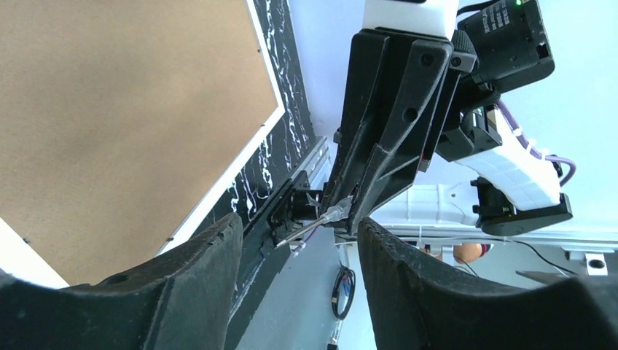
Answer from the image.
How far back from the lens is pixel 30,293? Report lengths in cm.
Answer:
3.6 cm.
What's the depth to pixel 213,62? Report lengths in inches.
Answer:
15.5 in.
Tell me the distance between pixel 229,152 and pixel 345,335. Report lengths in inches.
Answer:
30.3 in.
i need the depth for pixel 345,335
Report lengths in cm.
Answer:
95.1 cm.
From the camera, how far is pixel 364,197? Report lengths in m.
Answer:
0.188 m.
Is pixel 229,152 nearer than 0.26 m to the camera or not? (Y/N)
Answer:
N.
